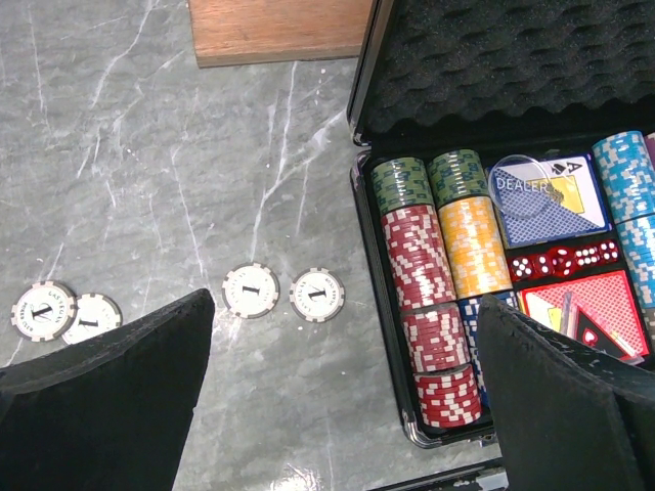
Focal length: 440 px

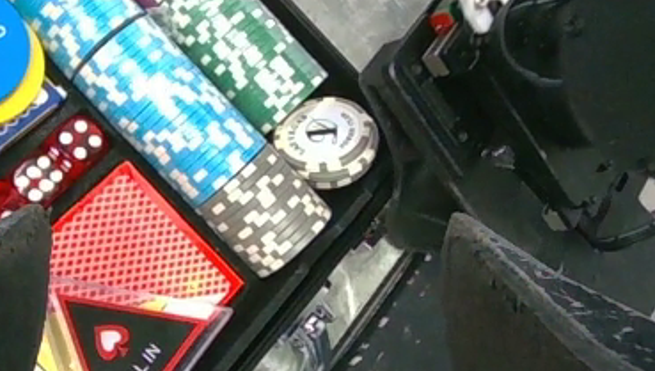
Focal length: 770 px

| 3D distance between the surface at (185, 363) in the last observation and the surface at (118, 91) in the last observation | 10 cm |
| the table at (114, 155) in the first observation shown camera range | 34 cm |
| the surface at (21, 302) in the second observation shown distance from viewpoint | 13 cm |
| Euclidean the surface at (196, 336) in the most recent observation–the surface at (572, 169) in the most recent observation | 14 cm |
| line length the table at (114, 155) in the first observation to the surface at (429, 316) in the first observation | 25 cm |
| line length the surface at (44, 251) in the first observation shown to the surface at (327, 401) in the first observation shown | 22 cm |
